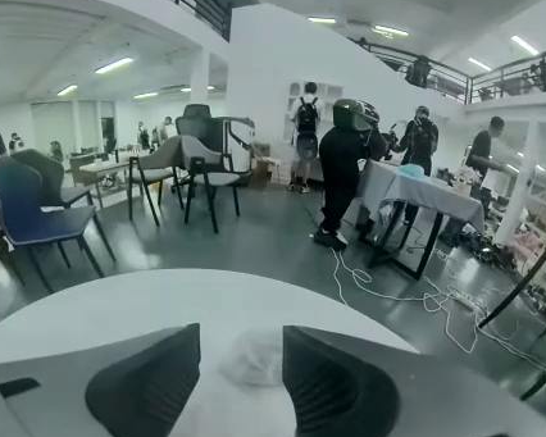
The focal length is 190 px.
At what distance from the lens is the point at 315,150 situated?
9.616 ft

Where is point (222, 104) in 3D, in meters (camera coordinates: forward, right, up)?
(5.042, -1.353, 3.317)

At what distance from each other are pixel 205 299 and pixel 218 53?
178.11 inches

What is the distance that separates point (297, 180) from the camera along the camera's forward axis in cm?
354.0

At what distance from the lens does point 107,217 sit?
62.21 inches

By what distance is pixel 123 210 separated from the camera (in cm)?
176.7

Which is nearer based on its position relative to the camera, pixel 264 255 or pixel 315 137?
pixel 264 255

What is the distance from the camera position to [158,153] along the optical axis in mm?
1408

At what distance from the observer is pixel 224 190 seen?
2875mm

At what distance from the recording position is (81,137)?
388.5 cm

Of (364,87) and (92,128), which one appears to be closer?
(364,87)

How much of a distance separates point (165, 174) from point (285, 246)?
1.323 m

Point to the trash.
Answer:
[255, 360]

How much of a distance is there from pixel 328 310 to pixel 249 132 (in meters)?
3.213

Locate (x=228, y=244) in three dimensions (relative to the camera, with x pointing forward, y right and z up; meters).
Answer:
(1.556, -0.361, -0.212)

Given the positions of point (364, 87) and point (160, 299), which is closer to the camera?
point (160, 299)

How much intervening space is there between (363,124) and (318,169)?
254.7cm

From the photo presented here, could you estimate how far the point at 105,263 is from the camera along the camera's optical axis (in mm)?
1025
